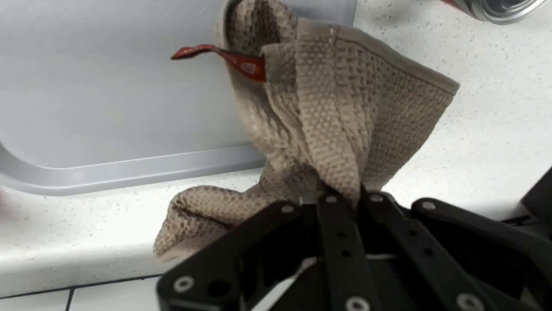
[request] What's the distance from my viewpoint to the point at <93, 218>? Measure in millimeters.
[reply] Close to 336 millimeters.
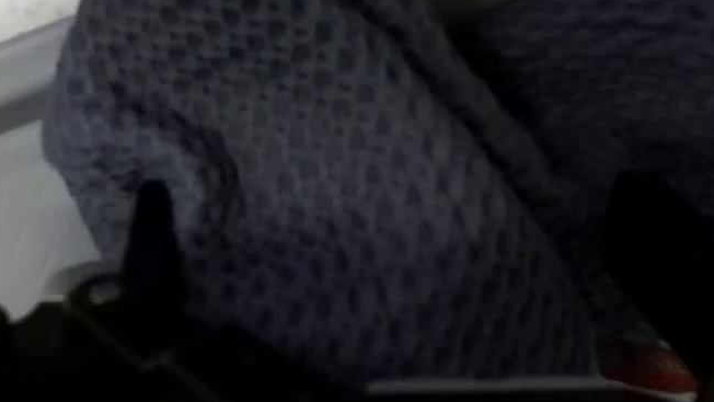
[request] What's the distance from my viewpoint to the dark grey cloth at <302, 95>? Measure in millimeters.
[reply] Close to 132 millimeters.
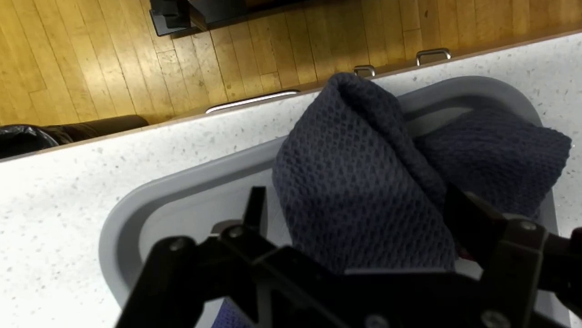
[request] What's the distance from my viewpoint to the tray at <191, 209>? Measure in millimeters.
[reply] Close to 228 millimeters.
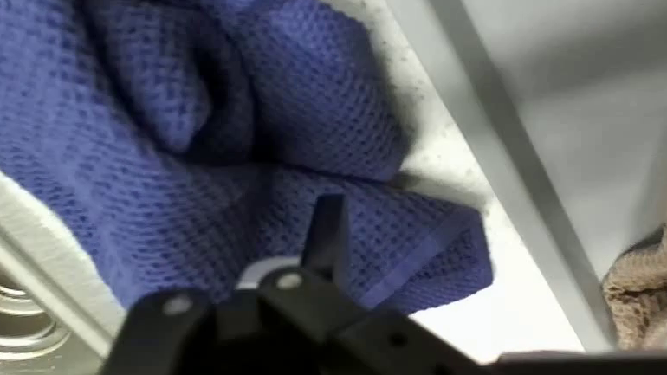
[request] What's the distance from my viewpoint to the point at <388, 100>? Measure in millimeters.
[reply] Close to 234 millimeters.
